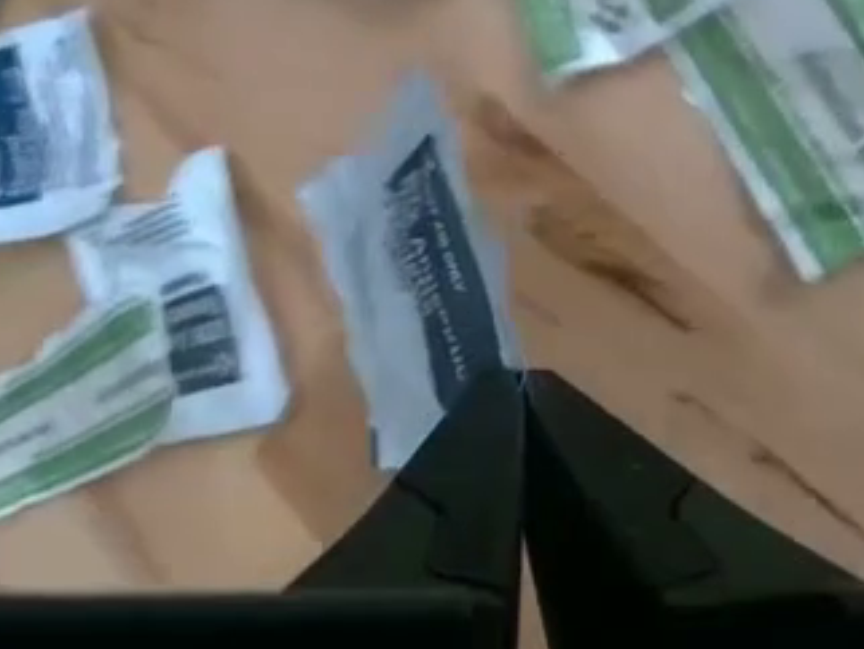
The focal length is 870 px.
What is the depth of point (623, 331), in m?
0.14
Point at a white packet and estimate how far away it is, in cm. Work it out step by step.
Pixel: (156, 250)
Edge pixels: (147, 204), (211, 434)
Size in the image = sqrt((211 - 147)^2 + (434 - 204)^2) = 239 px
Real size ≈ 5.0 cm
Distance from the camera = focal length * real size / size in the image = 870 * 5.0 / 239 = 18.2 cm
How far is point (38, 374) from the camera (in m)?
0.20
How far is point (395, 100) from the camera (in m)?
0.16
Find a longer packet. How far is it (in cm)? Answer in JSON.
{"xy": [414, 256], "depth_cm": 14.6}
